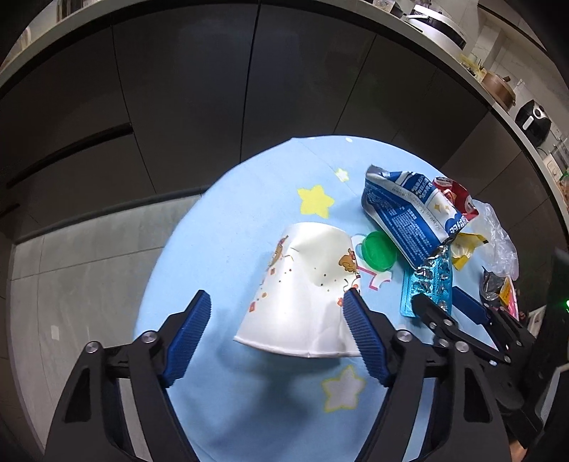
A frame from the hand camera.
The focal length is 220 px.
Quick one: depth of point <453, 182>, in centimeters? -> roughly 21.1 centimeters
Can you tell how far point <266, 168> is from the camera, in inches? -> roughly 8.4 inches
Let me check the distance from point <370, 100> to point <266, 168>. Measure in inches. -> roughly 26.0 inches
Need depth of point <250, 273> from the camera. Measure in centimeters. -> roughly 16.3 centimeters
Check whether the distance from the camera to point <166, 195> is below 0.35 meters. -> no
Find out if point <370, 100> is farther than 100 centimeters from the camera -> no
